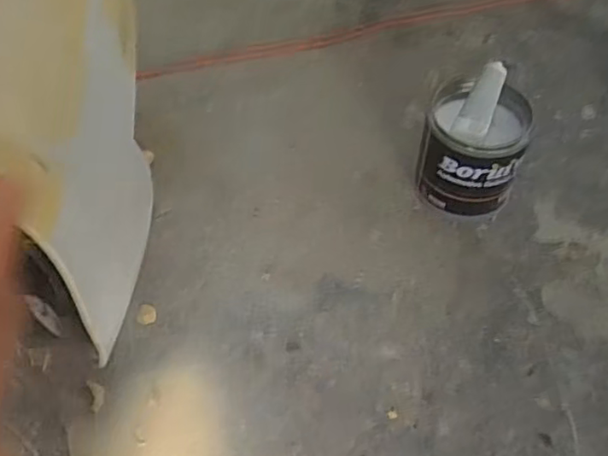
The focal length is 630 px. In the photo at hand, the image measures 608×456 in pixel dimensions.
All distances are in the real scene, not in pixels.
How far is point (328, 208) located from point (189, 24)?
52.9cm

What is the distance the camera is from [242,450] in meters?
0.750

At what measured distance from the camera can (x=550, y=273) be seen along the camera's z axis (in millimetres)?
914

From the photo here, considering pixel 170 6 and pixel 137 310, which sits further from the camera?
pixel 170 6

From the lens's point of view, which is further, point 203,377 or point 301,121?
point 301,121

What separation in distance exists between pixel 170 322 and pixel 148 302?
0.048 meters

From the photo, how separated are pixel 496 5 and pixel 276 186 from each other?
72.1 centimetres

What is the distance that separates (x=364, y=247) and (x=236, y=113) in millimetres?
362

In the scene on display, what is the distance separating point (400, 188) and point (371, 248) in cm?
12.8

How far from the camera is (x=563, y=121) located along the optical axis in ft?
3.465

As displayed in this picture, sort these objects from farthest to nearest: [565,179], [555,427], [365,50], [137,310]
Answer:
1. [365,50]
2. [565,179]
3. [137,310]
4. [555,427]

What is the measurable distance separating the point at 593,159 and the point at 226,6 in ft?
2.488

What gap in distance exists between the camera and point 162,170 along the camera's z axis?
105.3 cm

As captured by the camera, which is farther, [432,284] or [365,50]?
[365,50]

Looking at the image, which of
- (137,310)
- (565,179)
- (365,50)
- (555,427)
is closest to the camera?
(555,427)

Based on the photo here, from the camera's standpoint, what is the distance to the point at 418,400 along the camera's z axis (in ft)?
2.585

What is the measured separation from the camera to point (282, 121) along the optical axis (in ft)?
3.590

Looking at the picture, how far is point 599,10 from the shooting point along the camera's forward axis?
4.050 ft

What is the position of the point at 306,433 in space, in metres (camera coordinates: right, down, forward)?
(0.003, 0.251, 0.766)

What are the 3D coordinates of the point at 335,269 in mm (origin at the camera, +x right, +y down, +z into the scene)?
(45, 60, 903)

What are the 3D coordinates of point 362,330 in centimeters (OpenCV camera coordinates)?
(8.0, 13.9, 85.6)

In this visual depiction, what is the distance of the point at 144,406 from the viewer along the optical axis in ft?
2.561

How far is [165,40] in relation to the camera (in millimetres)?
1202
